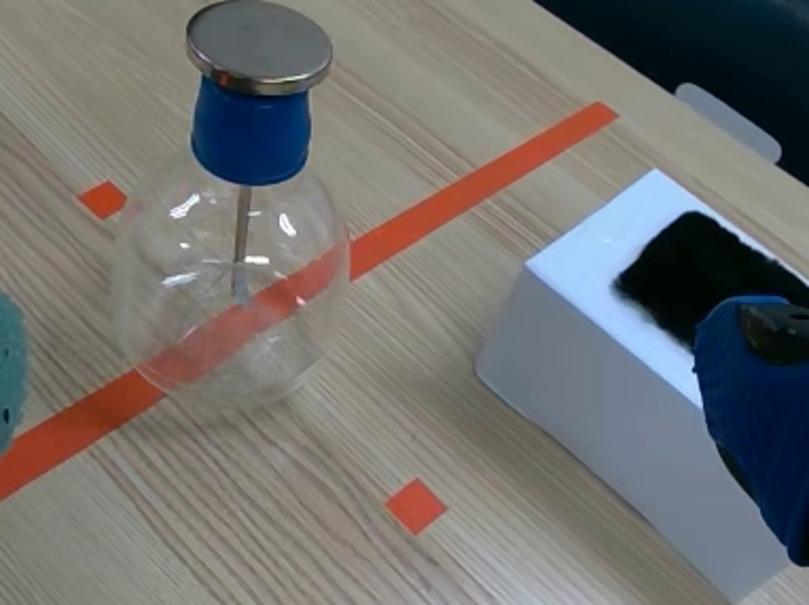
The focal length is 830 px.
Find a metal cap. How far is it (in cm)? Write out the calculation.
Pixel: (261, 49)
Endpoints: (187, 47), (331, 47)
Apparent size = 331 − 187 = 144 px
Real size ≈ 4.6 cm
Distance from the camera = focal length × real size / apparent size = 830 × 4.6 / 144 = 26.5 cm
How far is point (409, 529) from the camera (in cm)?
34.2
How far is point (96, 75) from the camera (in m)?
0.471
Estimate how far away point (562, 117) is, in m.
0.561
